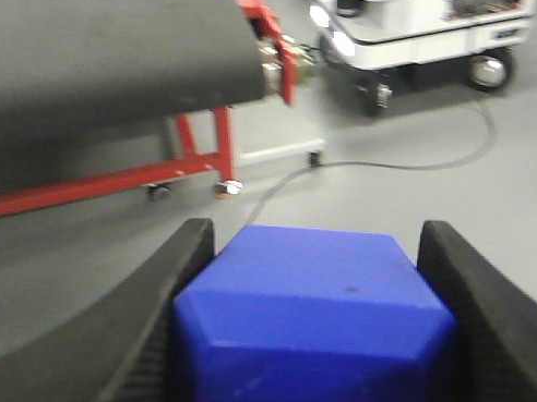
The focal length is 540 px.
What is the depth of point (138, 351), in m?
0.07
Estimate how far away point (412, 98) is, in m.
2.11
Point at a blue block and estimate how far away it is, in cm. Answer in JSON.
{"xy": [299, 316], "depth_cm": 9.2}
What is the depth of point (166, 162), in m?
1.57
